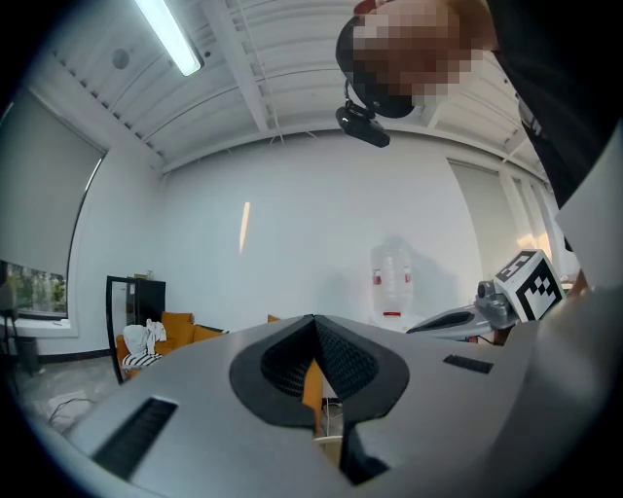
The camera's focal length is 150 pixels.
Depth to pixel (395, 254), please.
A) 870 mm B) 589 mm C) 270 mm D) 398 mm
A) 870 mm
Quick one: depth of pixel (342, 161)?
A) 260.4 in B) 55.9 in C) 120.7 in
B) 55.9 in
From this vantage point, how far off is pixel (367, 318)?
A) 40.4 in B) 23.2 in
A) 40.4 in
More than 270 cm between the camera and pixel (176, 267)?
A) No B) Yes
A) No
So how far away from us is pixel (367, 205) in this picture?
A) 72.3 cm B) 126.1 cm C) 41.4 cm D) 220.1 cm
B) 126.1 cm
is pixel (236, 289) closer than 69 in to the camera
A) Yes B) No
A) Yes
